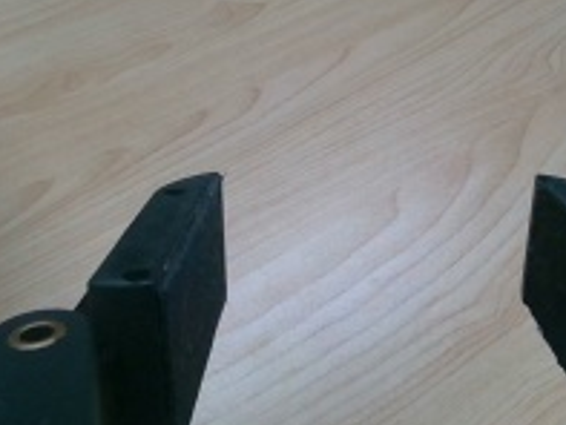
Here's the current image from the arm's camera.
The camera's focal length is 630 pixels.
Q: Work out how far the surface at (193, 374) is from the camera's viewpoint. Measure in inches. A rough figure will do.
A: 3 inches
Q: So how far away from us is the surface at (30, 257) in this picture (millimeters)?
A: 271 millimeters
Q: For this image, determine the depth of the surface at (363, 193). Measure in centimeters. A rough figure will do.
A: 30 centimeters
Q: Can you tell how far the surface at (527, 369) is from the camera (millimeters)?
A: 251 millimeters
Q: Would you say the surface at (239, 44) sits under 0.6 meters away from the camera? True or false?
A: true
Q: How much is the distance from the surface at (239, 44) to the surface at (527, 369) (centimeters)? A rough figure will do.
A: 23 centimeters
